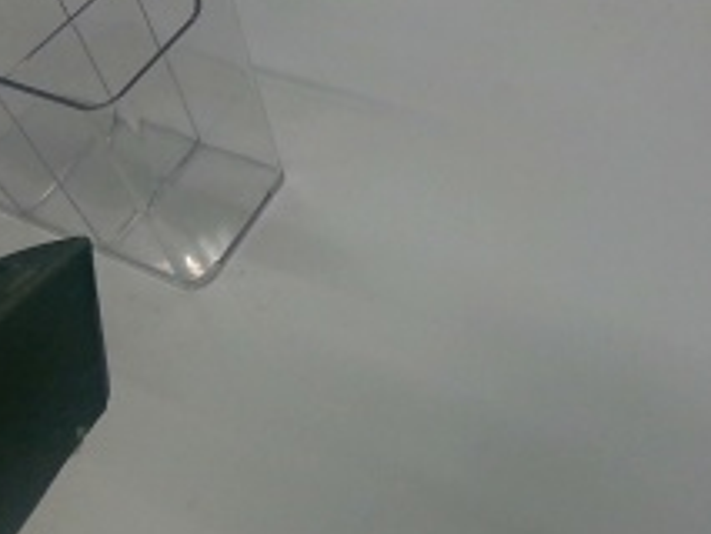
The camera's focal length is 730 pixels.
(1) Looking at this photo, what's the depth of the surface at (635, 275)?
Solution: 232 mm.
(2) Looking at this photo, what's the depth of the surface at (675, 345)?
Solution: 217 mm.
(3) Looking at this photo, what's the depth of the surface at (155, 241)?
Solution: 232 mm.
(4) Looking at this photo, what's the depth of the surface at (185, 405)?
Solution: 228 mm.
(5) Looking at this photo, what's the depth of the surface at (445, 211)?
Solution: 256 mm.
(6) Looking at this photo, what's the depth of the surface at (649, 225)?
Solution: 242 mm.
